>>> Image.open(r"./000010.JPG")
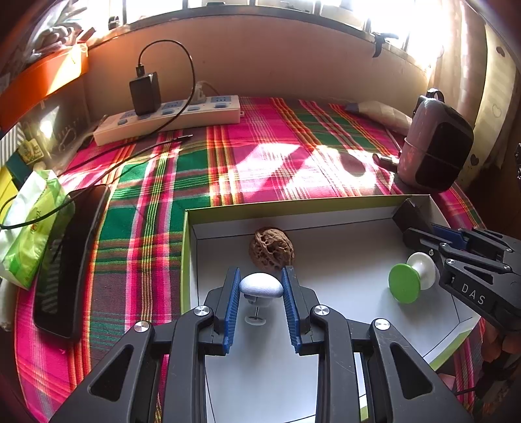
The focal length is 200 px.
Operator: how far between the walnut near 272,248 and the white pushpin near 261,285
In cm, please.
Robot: 2.6 centimeters
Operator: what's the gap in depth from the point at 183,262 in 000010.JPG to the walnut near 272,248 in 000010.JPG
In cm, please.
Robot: 2.1 centimeters
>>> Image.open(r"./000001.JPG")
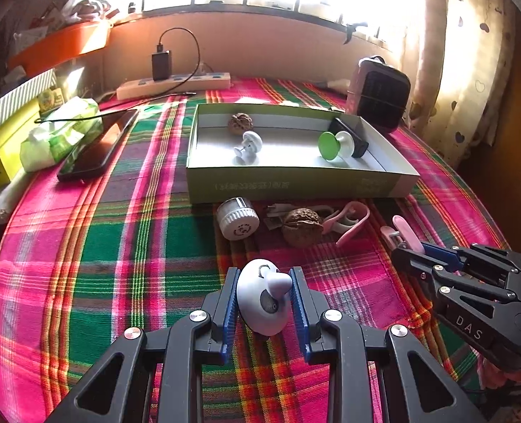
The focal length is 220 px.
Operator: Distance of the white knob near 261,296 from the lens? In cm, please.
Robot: 9.4 centimeters
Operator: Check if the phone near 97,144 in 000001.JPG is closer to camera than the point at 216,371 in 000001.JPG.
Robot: No
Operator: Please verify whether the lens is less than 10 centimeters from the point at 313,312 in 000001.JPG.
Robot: Yes
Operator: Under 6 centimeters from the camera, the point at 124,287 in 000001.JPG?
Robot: No
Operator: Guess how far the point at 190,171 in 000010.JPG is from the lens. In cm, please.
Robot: 19.9 centimeters
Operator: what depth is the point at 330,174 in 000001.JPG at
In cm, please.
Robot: 17.5 centimeters
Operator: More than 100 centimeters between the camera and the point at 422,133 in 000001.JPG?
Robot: No
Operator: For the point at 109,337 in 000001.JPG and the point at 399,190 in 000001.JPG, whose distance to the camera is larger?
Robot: The point at 399,190 in 000001.JPG
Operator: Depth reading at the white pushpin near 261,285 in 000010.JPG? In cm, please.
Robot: 10.7 centimeters
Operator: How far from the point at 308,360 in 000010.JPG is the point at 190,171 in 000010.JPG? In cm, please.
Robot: 20.0 centimeters
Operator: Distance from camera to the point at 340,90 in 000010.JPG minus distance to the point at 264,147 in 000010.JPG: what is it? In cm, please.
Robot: 14.7 centimeters
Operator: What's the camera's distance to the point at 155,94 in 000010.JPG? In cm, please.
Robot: 23.7 centimeters
